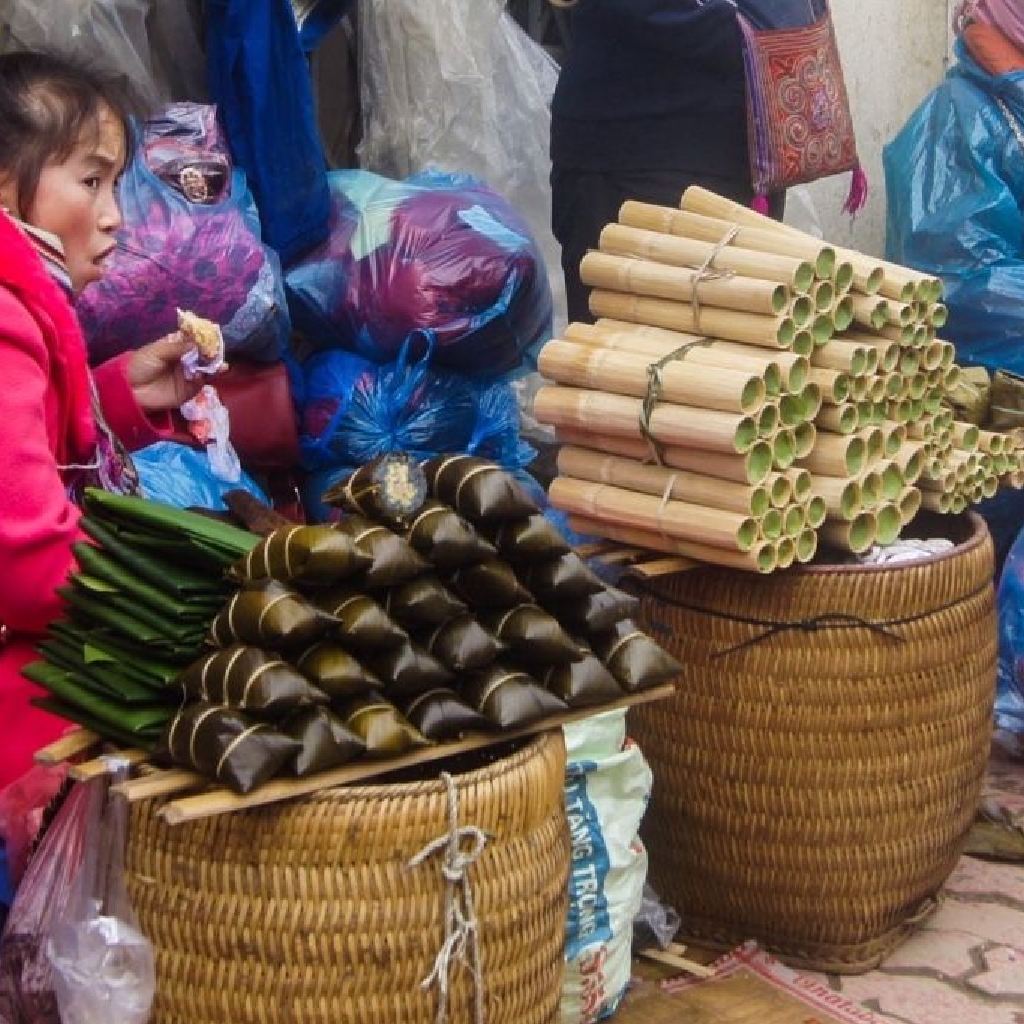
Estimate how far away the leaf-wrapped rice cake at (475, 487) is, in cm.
301.6
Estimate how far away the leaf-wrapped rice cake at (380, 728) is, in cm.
274.4
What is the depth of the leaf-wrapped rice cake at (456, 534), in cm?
294.3
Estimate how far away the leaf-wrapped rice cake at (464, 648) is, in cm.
287.3
